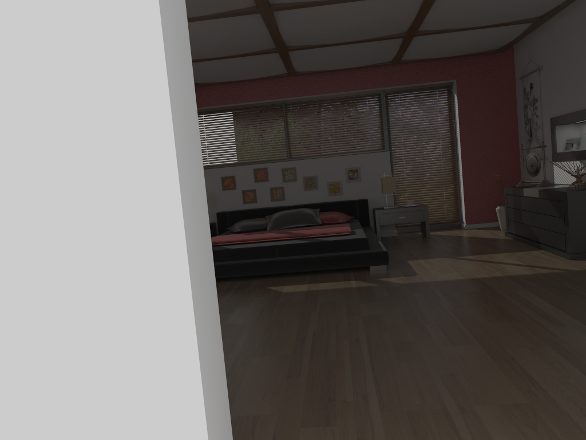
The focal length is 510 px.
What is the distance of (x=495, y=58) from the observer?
7.01m

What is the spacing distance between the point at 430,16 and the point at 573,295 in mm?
2905

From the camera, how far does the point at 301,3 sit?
415 centimetres

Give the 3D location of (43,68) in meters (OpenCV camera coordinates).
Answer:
(-0.50, -0.30, 1.01)

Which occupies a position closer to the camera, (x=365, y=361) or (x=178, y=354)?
(x=178, y=354)

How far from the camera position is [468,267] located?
460 cm

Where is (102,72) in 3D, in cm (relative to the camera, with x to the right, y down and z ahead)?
(-38, -29, 100)

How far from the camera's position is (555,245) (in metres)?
4.83

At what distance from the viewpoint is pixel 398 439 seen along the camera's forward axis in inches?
71.2

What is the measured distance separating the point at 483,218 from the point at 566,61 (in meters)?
2.44

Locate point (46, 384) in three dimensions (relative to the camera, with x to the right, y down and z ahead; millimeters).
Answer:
(-521, 347, 1070)

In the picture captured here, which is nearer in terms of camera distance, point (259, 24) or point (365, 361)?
point (365, 361)

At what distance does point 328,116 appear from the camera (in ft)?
24.6

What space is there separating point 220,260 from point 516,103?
4.75 metres

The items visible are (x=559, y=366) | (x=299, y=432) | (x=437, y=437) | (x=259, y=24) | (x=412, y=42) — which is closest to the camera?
(x=437, y=437)

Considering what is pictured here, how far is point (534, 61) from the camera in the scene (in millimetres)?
6335

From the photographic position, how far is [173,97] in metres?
1.02

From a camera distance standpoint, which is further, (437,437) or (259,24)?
(259,24)

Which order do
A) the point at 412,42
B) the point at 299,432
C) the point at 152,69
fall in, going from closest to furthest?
the point at 152,69
the point at 299,432
the point at 412,42

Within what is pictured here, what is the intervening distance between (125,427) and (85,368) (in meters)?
0.15

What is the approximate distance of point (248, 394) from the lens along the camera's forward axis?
2314 mm

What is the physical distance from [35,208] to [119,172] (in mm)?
193

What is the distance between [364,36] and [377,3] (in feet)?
3.19
